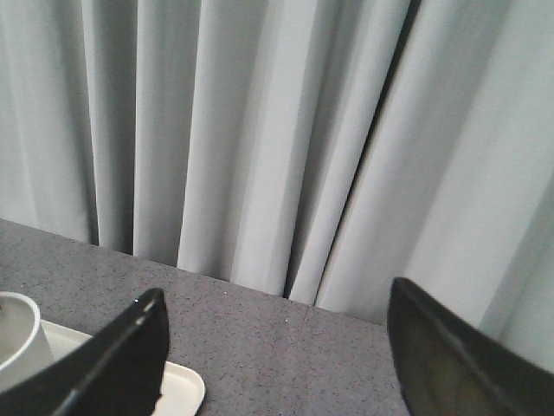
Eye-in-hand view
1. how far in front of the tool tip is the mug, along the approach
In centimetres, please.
17.6 centimeters.
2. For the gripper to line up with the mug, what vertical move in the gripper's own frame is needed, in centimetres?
Down 16.5 centimeters.
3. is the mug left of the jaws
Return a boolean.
True
